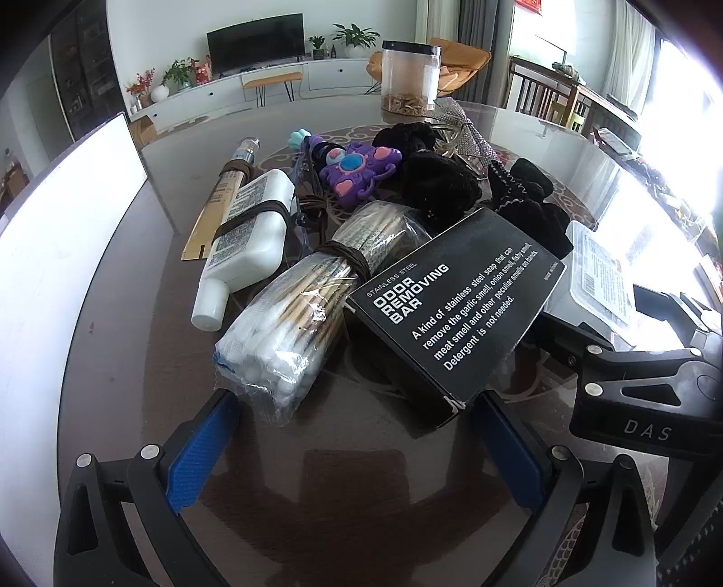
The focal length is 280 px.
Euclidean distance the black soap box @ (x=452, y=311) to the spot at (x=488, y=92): 107.5 in
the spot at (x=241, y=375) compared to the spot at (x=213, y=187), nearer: the spot at (x=241, y=375)
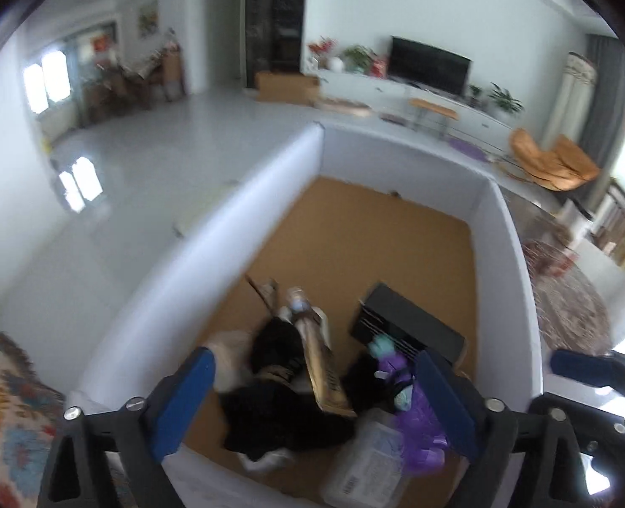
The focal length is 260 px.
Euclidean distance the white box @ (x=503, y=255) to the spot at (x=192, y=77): 168.5 in
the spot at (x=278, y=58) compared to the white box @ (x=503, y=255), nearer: the white box @ (x=503, y=255)
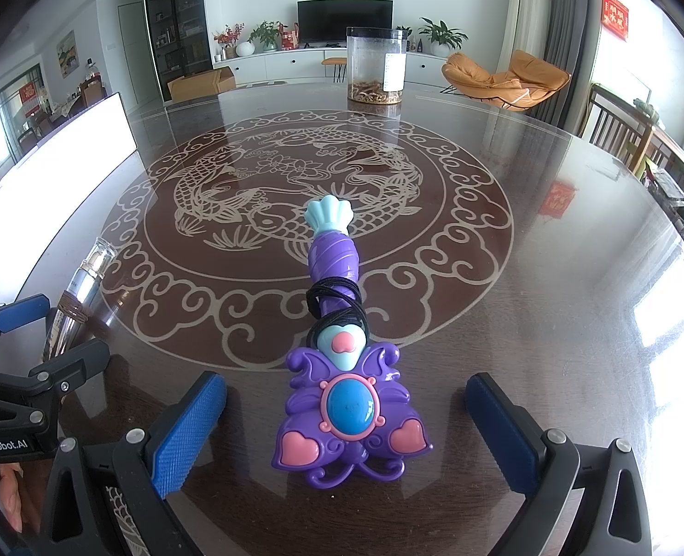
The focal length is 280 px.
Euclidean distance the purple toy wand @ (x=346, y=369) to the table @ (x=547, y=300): 5.1 in
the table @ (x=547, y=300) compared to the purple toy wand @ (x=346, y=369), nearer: the purple toy wand
